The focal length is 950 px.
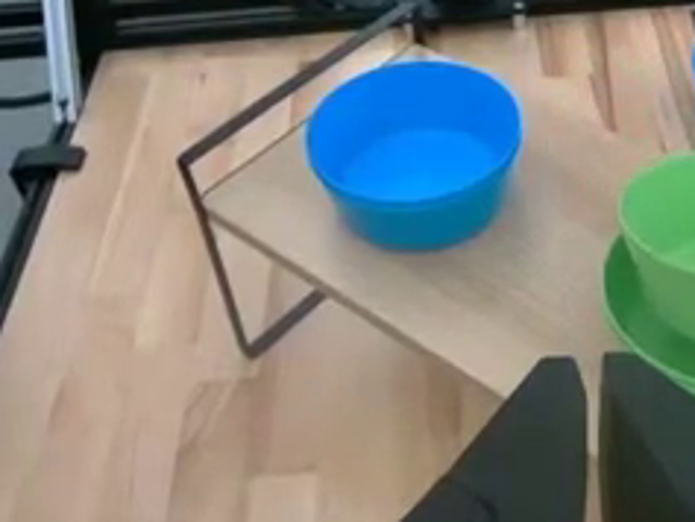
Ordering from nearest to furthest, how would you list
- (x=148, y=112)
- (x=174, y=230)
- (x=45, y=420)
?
(x=45, y=420)
(x=174, y=230)
(x=148, y=112)

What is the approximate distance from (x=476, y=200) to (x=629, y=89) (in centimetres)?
38.5

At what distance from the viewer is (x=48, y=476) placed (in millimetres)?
654

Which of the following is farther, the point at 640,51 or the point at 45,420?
the point at 640,51

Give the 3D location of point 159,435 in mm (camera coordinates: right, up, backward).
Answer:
(-119, -114, -659)

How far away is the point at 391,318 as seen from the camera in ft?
1.662

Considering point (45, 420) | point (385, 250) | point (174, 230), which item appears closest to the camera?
point (385, 250)

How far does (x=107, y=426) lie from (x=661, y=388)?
0.620m

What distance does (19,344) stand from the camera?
2.418 feet

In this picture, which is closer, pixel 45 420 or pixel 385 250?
pixel 385 250

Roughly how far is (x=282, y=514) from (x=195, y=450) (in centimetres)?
8.1

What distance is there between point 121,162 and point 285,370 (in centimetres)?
29.0

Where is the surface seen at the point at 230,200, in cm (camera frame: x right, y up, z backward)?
(-6.7, 3.7, -58.9)

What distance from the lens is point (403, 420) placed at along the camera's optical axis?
632mm

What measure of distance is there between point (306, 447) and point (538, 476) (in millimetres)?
570

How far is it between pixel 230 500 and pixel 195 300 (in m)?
0.175

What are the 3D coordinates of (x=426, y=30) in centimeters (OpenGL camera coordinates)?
(8.1, 22.8, -93.5)

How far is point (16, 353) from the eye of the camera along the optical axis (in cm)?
73.1

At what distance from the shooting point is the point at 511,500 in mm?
69

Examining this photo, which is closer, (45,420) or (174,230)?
(45,420)

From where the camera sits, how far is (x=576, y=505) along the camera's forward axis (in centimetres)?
6.9

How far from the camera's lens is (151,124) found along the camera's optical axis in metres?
0.895

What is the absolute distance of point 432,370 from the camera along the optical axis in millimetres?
654
